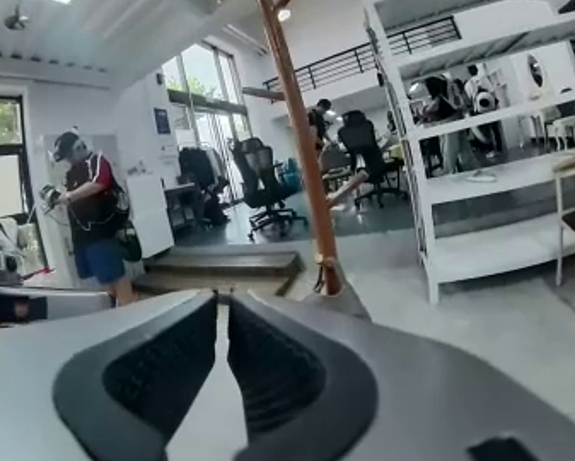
[request] What depth would a depth sensor at the camera report for the stand located at (287, 91)? Round it.
[reply] 0.4 metres
[request] camera to point (161, 145) distance pls
Round it.
[reply] 3.7 metres
[request] How far from the camera would you say point (323, 81) is? Round it.
[reply] 6.9 metres
[request] At what distance from the camera does point (94, 82) appear? Round it.
[reply] 2.4 metres
[request] nearer the camera? point (74, 270) or point (321, 89)
[reply] point (74, 270)
[request] distance from point (161, 145) to the stand located at (287, 91)? Round it.
[reply] 4.0 metres
